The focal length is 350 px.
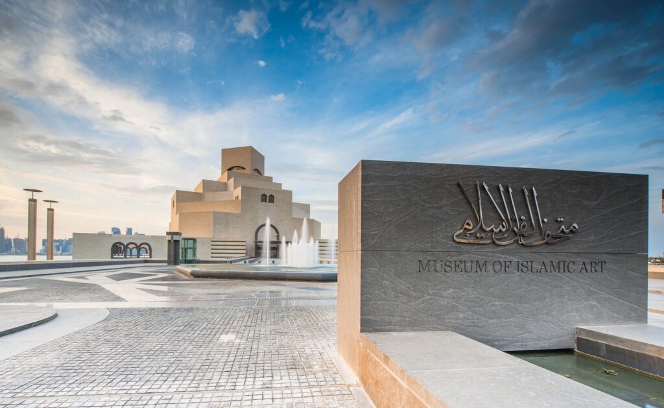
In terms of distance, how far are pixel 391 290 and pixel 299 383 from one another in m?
1.62

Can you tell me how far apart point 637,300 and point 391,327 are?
4.16 meters

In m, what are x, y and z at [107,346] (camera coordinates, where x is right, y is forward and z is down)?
(-3.68, 5.69, 2.33)

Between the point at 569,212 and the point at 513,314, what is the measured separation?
1.81 meters

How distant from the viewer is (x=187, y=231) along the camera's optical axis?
43906 mm

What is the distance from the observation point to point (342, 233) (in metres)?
5.58

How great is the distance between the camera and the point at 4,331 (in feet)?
20.4

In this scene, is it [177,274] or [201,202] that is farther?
[201,202]

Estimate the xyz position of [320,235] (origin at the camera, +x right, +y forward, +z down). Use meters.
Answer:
(-1.92, 55.50, 5.08)

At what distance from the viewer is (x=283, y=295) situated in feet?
37.6

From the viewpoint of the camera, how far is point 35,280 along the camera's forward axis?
15.7 metres

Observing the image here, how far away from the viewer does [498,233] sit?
512cm

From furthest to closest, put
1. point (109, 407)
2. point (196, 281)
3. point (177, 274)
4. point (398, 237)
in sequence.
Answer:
point (177, 274), point (196, 281), point (398, 237), point (109, 407)

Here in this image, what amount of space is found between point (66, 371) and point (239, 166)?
49719 mm

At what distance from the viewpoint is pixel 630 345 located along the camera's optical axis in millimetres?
4551

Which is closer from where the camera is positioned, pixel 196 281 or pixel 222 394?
pixel 222 394

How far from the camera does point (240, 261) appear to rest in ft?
111

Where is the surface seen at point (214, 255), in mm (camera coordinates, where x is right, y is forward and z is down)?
(-14469, 42938, 6413)

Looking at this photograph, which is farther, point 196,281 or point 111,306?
point 196,281

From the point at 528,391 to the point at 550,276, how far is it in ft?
10.3

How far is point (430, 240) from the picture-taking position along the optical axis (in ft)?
15.9

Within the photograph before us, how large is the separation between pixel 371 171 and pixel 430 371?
2505 millimetres

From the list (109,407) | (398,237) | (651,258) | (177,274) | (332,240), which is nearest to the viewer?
(109,407)
